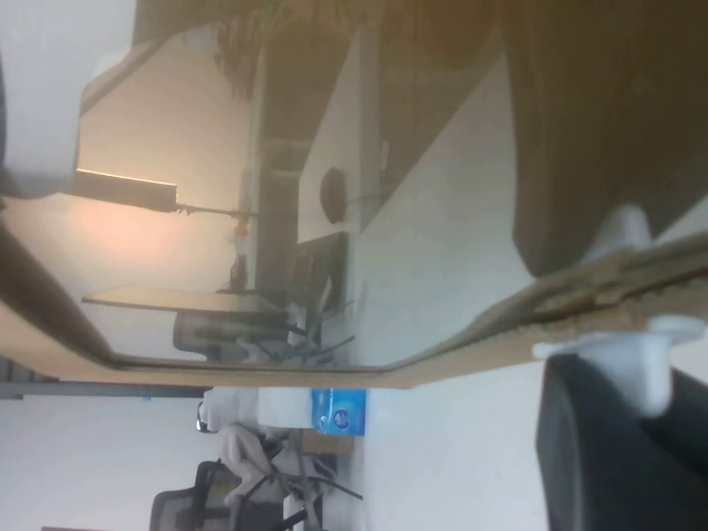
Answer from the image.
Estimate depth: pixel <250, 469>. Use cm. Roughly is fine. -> Estimated at 109 cm.
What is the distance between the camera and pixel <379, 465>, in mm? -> The camera is 849 mm from pixel <379, 465>.
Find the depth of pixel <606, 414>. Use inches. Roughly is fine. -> Estimated at 3 in.
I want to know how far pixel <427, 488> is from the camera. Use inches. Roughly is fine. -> Roughly 27 in.
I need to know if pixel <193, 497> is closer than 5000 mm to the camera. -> yes
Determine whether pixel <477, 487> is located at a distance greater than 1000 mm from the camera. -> no
